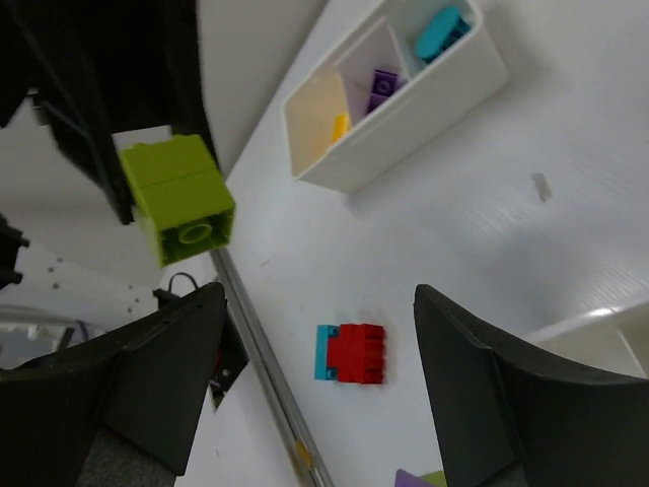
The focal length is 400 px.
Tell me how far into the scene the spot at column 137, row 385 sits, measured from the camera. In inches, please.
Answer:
3.4 inches
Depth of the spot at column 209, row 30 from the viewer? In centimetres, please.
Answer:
67.1 centimetres
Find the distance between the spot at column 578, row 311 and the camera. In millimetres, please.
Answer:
317 millimetres
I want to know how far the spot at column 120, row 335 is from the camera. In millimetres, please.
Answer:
93 millimetres
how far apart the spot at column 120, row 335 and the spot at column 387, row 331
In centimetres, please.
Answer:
37.8 centimetres
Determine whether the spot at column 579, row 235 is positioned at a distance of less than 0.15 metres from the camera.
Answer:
nope
